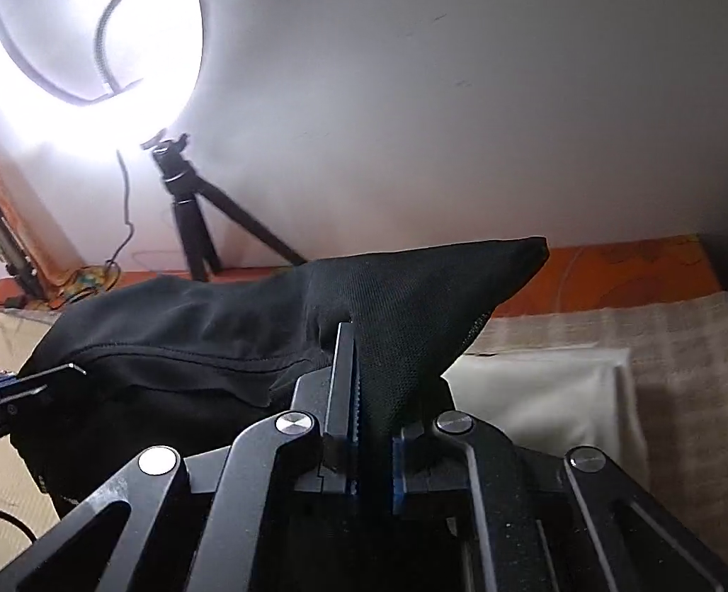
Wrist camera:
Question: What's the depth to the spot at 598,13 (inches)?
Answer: roughly 9.4 in

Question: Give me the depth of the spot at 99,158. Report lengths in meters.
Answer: roughly 0.409 m

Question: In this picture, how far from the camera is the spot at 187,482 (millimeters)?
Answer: roughly 69 mm

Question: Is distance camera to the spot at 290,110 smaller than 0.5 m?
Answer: yes

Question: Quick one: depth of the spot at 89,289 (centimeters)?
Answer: roughly 57.2 cm

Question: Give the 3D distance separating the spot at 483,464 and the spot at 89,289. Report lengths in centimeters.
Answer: roughly 66.6 cm

